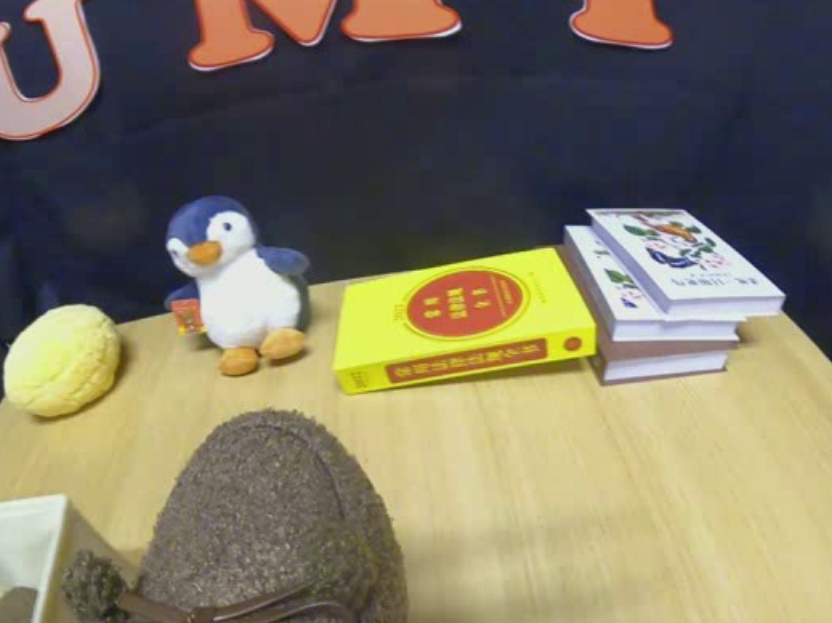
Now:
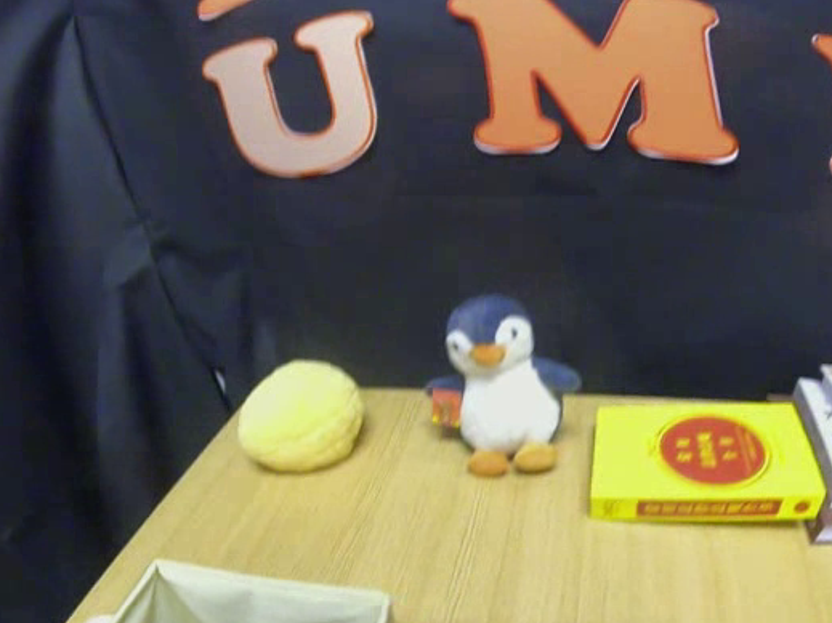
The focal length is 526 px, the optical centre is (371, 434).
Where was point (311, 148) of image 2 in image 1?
[45, 107]
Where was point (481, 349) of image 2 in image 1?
[197, 249]
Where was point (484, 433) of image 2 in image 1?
[223, 331]
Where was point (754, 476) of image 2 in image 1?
[510, 319]
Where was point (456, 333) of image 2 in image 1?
[173, 240]
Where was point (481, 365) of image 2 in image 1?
[202, 265]
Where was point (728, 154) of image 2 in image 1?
[450, 27]
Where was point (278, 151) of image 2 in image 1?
[17, 118]
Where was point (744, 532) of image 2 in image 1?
[519, 383]
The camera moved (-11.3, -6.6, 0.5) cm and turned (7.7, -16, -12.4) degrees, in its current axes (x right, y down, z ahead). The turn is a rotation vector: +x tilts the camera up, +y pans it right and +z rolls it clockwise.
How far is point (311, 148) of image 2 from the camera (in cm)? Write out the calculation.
Same point in image 1: (45, 107)
Lens distortion: too large to triangulate
Depth by eye: about 74.2 cm
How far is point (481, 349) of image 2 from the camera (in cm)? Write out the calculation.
Same point in image 1: (197, 249)
Lens distortion: too large to triangulate
Depth by eye: about 56.6 cm
